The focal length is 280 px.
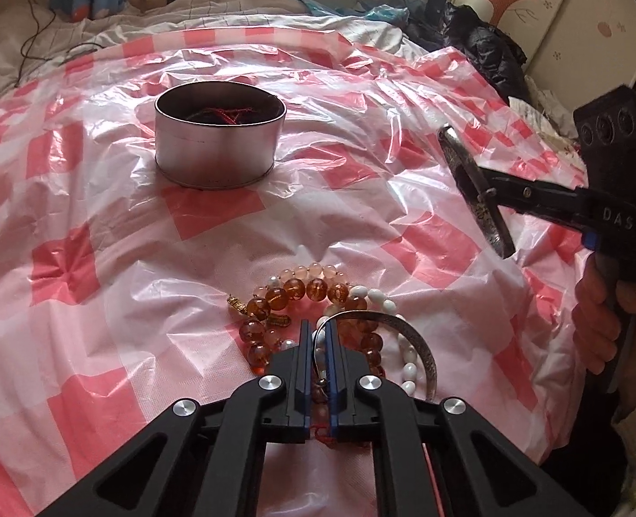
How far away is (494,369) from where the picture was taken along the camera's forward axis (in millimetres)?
130

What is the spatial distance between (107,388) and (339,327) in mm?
115

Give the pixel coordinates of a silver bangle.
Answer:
(410, 339)

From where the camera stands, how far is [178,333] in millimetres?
116

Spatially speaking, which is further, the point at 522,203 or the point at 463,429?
the point at 522,203

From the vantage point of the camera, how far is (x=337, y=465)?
0.09 metres

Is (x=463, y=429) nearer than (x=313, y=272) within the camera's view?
Yes

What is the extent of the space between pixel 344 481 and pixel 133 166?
0.23 m

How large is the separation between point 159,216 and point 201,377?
0.10m

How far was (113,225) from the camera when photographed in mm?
135

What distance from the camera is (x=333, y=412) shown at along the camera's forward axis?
0.07m

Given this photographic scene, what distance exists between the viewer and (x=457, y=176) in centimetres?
13.3

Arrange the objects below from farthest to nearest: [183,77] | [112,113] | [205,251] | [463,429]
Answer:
1. [183,77]
2. [112,113]
3. [205,251]
4. [463,429]

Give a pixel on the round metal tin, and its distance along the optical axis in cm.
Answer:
(220, 142), 14.9 cm

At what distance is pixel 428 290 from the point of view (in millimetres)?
154

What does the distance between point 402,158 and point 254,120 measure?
0.505 ft

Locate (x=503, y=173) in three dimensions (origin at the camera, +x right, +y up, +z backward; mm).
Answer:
(102, 47, -122)

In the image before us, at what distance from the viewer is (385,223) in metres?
0.20

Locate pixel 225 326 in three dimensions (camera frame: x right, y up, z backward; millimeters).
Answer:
(-45, -34, -127)
